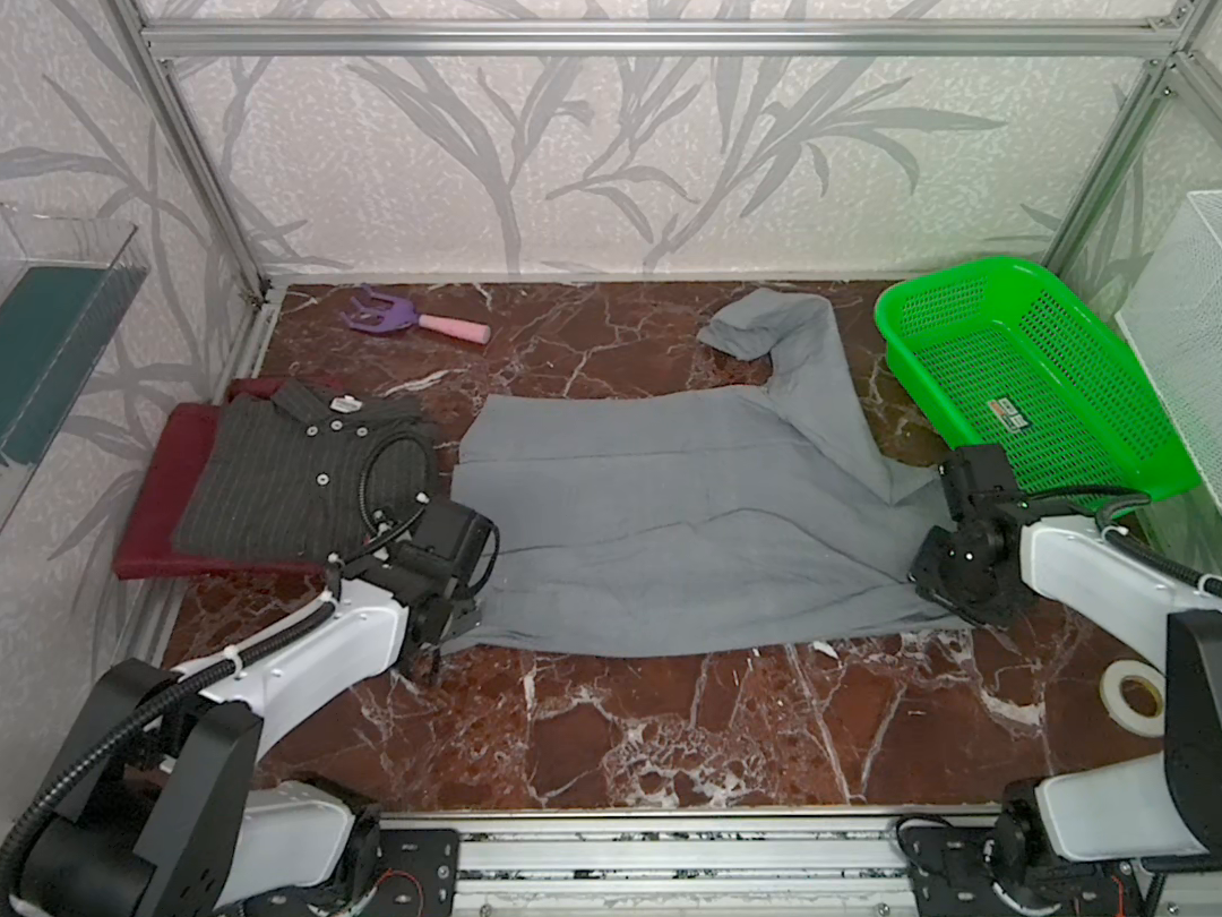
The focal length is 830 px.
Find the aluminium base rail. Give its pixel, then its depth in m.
(685, 870), 0.772 m
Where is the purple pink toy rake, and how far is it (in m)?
(403, 317), 1.205 m
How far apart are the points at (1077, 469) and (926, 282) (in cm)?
30.1
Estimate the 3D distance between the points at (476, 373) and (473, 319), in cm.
9.2
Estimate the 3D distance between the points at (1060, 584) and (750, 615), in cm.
35.8
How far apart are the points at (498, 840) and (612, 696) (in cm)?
16.9
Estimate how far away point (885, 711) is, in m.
0.857
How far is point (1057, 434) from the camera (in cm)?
107.1
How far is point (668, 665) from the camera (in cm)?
88.6
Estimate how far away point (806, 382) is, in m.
1.074
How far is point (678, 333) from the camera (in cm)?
119.0
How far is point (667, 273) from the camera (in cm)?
128.6
